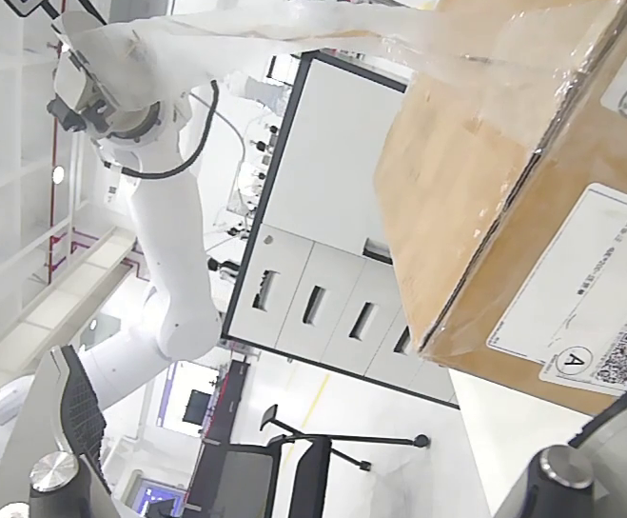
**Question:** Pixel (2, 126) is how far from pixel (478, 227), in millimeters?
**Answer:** Around 5427 millimeters.

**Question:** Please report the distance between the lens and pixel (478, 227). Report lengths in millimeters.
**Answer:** Around 188 millimeters.

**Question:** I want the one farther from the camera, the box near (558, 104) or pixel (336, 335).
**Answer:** Pixel (336, 335).

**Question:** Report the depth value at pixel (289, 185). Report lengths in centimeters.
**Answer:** Around 99 centimeters.

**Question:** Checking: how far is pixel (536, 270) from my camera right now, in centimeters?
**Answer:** Around 18 centimeters.

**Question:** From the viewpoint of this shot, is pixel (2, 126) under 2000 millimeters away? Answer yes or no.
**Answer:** No.

